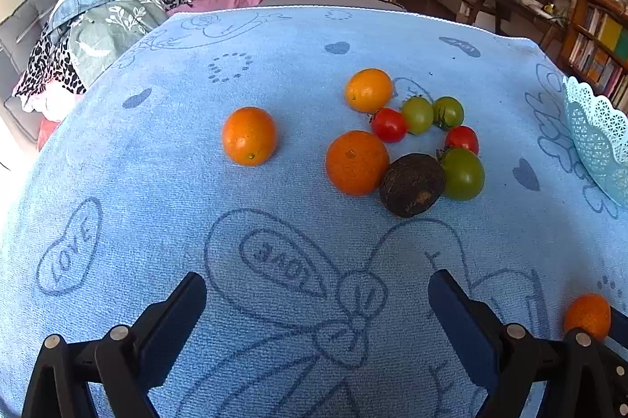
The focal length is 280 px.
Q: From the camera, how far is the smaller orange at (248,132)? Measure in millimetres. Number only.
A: 164
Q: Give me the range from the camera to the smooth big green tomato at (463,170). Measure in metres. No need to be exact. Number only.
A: 0.16
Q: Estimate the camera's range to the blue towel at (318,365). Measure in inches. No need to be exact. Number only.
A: 4
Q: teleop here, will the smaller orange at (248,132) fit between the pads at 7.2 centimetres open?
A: yes
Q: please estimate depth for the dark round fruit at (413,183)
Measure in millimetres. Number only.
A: 144
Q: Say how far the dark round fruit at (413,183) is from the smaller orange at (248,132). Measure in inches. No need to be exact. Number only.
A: 4
